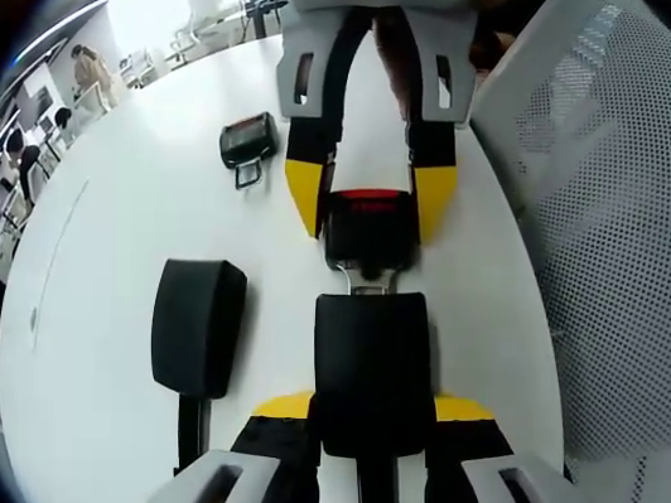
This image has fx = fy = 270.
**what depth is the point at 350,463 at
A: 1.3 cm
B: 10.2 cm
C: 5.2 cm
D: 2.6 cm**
B

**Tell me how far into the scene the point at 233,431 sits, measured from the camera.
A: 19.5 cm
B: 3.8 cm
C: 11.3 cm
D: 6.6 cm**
C

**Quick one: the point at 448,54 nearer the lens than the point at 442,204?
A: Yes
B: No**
A

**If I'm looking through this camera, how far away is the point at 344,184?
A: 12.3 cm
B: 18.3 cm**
B

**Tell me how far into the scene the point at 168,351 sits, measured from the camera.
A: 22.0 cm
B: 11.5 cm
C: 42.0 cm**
B

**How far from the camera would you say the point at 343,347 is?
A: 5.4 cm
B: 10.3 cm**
B

